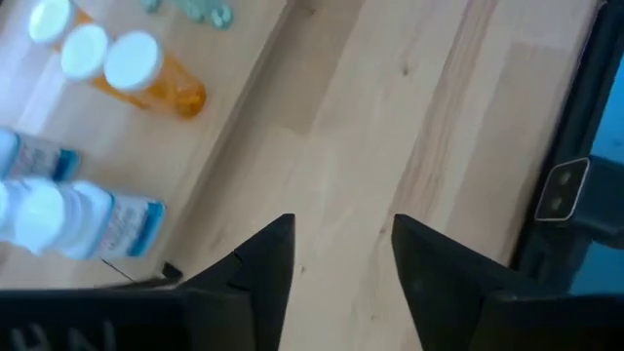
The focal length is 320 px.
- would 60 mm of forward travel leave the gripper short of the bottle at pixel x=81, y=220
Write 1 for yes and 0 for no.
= 1
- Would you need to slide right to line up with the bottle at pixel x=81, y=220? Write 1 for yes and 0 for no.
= 0
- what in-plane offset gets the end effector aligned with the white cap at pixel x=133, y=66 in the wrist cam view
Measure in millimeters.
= 138 to the left, then 54 up
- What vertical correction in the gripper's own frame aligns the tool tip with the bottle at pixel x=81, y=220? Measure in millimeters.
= 38 down
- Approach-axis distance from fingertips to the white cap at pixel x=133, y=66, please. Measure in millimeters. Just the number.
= 136
